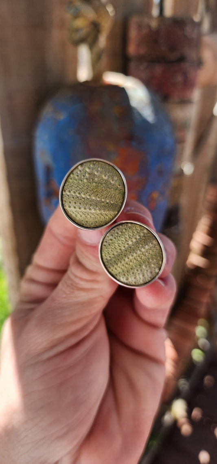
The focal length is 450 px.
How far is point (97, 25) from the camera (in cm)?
20.8
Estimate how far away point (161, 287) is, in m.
0.155
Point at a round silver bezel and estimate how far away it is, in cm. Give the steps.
Location: (158, 240)
Endpoints: (112, 225), (153, 282)
Size in pixels = sqrt((153 - 112)^2 + (282 - 225)^2) = 70 px
True size: about 2.2 cm
Distance = focal length * true size / size in pixels = 450 * 2.2 / 70 = 14.1 cm
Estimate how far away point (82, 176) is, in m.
0.142
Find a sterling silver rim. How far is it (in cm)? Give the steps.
Location: (66, 178)
Endpoints: (80, 228), (104, 160)
Size in pixels = sqrt((104 - 80)^2 + (228 - 160)^2) = 72 px
True size: about 2.3 cm
Distance = focal length * true size / size in pixels = 450 * 2.3 / 72 = 14.4 cm
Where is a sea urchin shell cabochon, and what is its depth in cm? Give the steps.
Location: (93, 194)
Endpoints: (78, 226), (108, 162)
Size in pixels = sqrt((108 - 78)^2 + (226 - 162)^2) = 71 px
True size: about 2.3 cm
Distance = focal length * true size / size in pixels = 450 * 2.3 / 71 = 14.6 cm
